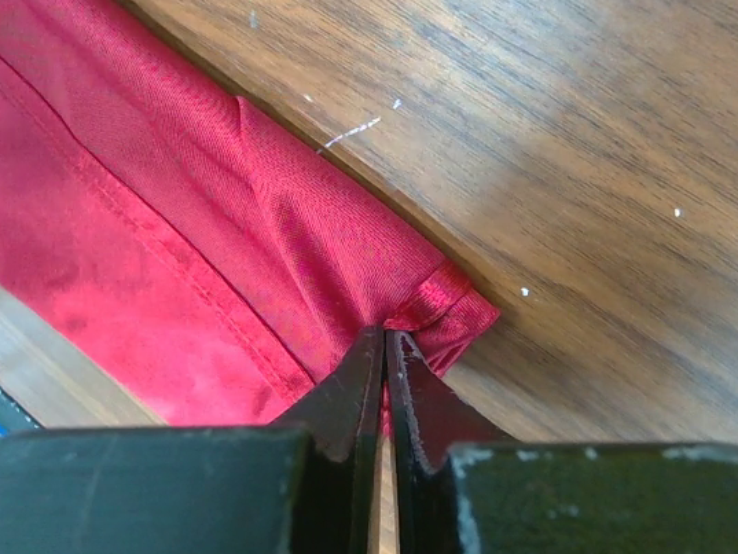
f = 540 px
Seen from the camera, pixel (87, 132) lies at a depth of 178 millimeters.
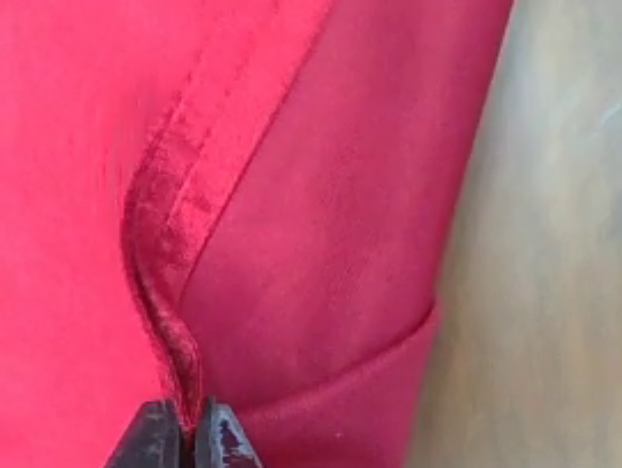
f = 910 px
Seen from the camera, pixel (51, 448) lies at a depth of 180 millimeters.
